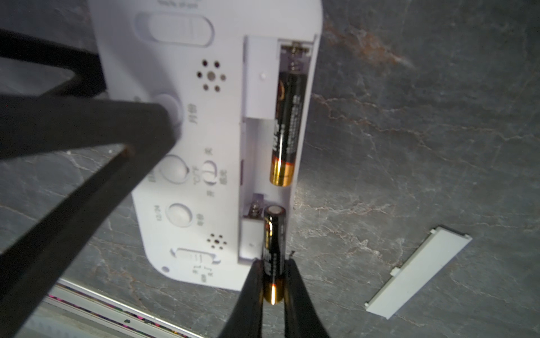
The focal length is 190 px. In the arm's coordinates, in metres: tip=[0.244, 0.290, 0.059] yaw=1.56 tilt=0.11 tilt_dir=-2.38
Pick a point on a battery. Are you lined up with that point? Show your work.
Battery: pixel (272, 228)
Where the gripper would land: (272, 272)
Offset right in the image ≈ 0.001 m
Offset up in the image ≈ 0.029 m
Image right, in the arm's axes = (cos(yaw), sin(yaw)) = (cos(1.56), sin(1.56)) = (0.011, 1.000)
Image up, in the arm's axes = (-sin(yaw), cos(yaw)) = (-1.000, 0.011)
Move = offset right × image right + offset up × image up = 0.001 × (0.011, 1.000) + 0.029 × (-1.000, 0.011) = (-0.029, 0.001) m
New position = tip + move = (0.244, 0.290) + (-0.029, 0.001) = (0.215, 0.291) m
Length of the move = √((-0.029)² + 0.001²) = 0.029 m
Lined up (within 0.02 m)? 0.029 ≥ 0.02, so no
